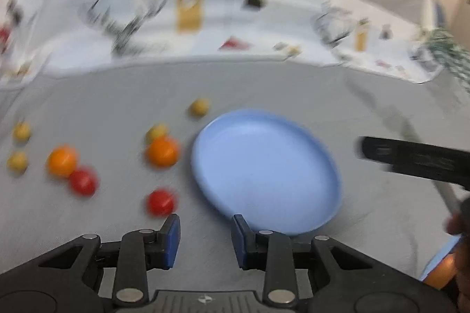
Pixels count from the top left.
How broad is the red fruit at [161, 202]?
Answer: I'd put it at 3.2 centimetres.
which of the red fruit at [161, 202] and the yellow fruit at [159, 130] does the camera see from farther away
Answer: The yellow fruit, by depth.
